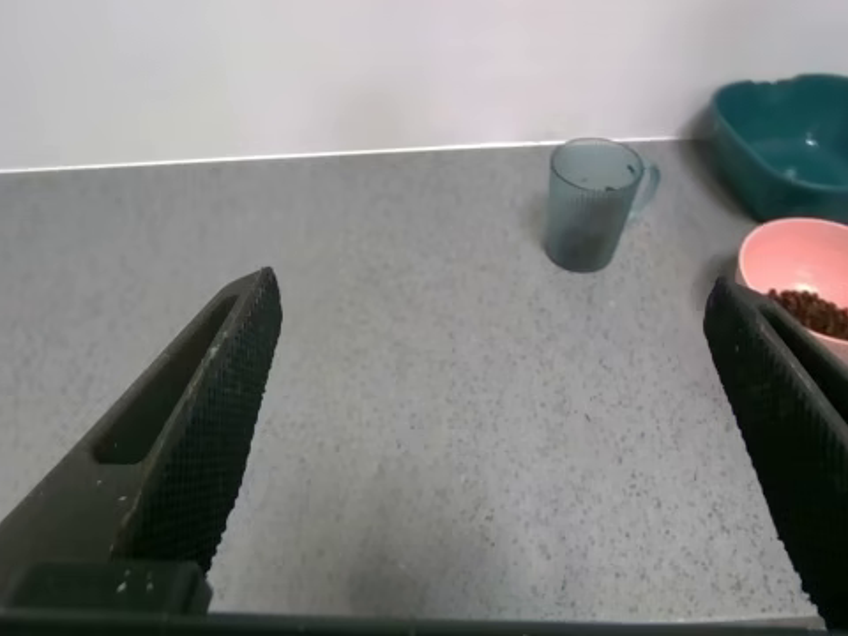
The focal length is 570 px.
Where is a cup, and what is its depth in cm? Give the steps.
Pixel: (599, 168)
Edges: (550, 255), (621, 146)
Apparent span = sqrt((621 - 550)^2 + (255 - 146)^2) = 130 px
Actual span: about 12.3 cm
Distance from the camera = focal length * actual span / apparent span = 570 * 12.3 / 130 = 53.9 cm
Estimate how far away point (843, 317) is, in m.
0.506
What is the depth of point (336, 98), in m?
0.672
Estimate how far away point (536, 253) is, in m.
0.601
